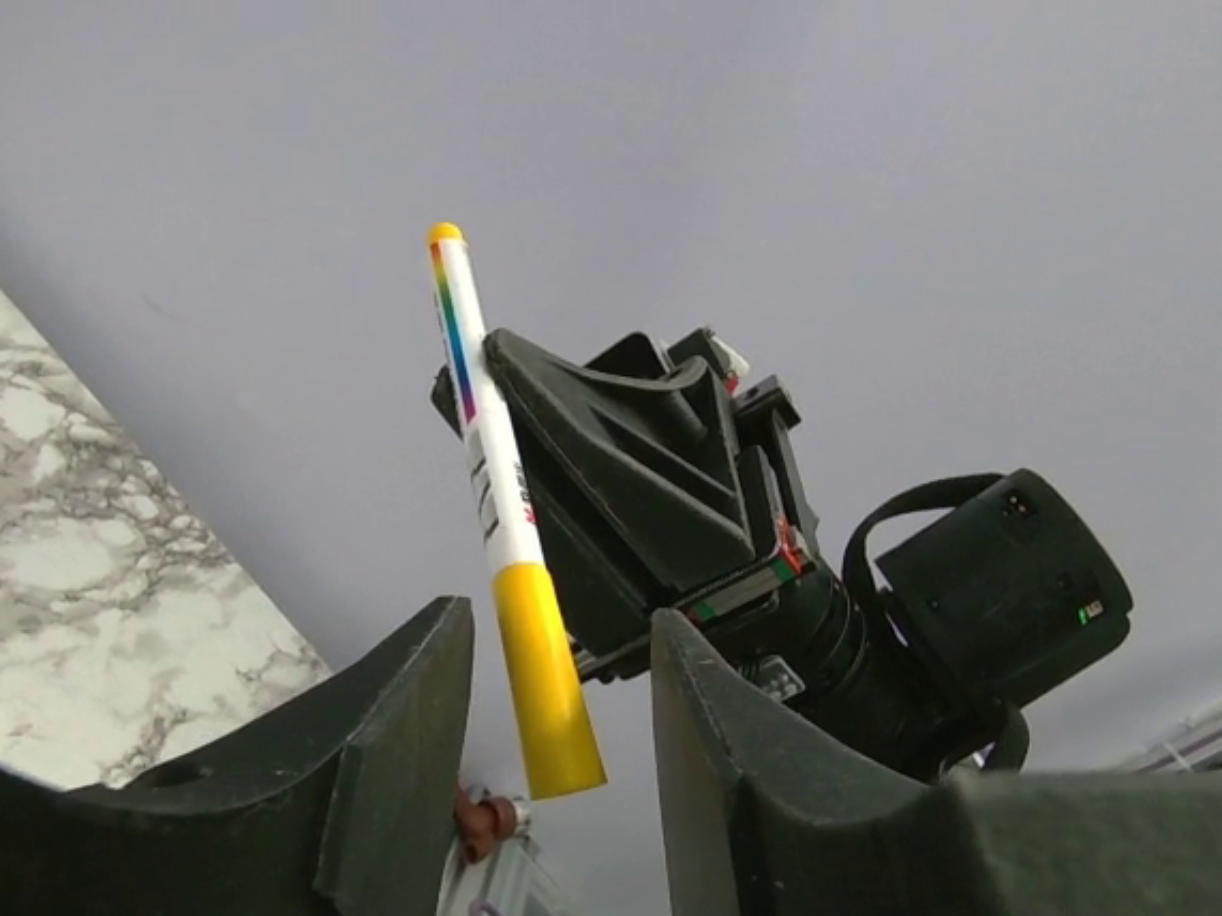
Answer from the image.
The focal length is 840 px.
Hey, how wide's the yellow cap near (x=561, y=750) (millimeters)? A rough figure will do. The estimated width of the yellow cap near (x=561, y=750) is 11 millimetres.
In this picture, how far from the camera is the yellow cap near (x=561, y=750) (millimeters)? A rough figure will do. The camera's distance to the yellow cap near (x=561, y=750) comes out to 130 millimetres.
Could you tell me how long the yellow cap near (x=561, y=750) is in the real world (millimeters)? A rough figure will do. The true length of the yellow cap near (x=561, y=750), not its pixel size, is 41 millimetres.
